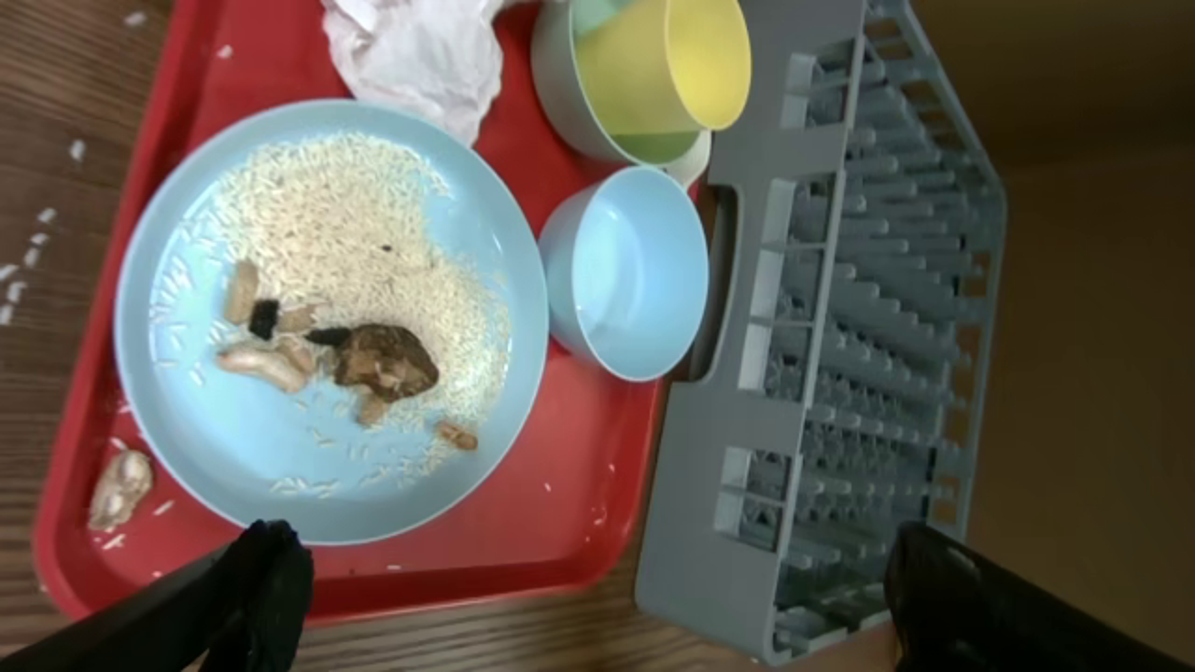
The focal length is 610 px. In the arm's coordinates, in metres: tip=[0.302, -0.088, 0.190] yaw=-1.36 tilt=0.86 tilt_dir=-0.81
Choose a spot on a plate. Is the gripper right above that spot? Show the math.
Plate: pixel (230, 432)
Where the gripper would land: (239, 403)
Gap right in the image ≈ -0.003 m
Gap up in the image ≈ -0.011 m
Image right, in the arm's axes = (cos(yaw), sin(yaw)) = (cos(-1.36), sin(-1.36)) = (0.209, -0.978)
Image up, in the arm's axes = (-sin(yaw), cos(yaw)) = (0.978, 0.209)
Move = gap right × image right + gap up × image up = -0.003 × (0.209, -0.978) + (-0.011) × (0.978, 0.209) = (-0.011, 0.001) m
Goal = tip + move = (0.302, -0.088) + (-0.011, 0.001) = (0.291, -0.087) m
Distance to move = √((-0.011)² + 0.001²) = 0.011 m
Lined up (within 0.02 m)? 0.011 < 0.02, so yes
